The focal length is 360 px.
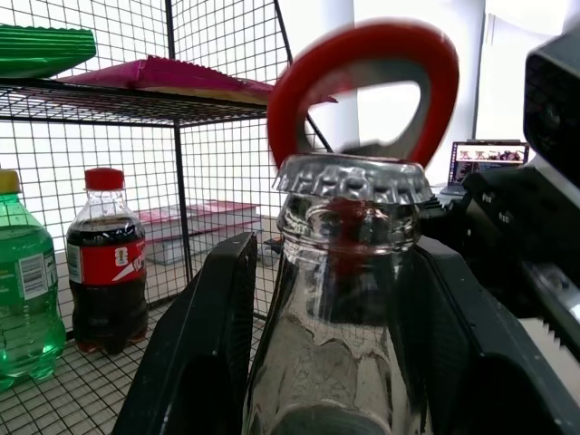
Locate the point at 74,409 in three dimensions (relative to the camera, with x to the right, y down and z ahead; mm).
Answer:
(-157, 140, 259)

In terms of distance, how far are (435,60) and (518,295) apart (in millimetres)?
91

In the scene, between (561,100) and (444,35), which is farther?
(561,100)

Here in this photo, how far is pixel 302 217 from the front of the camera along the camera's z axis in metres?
0.076

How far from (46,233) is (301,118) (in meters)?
0.279

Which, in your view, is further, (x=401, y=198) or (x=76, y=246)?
(x=76, y=246)

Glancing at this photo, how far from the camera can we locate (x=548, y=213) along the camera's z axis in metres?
0.117

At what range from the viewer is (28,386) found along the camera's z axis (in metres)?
0.285

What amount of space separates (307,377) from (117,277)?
0.285 meters

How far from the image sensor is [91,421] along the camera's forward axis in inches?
9.69

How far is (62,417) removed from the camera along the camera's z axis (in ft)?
0.825

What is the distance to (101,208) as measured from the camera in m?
0.299

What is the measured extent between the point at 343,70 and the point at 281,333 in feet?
0.183

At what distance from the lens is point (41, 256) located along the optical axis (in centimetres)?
26.2

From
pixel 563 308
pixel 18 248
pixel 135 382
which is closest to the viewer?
pixel 135 382

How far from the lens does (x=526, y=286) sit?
11.2 centimetres

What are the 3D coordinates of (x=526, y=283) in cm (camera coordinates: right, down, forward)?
(7.5, 2.0, 11.2)

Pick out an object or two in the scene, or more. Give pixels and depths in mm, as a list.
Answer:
- crimped metal cap (352, 181): 70 mm
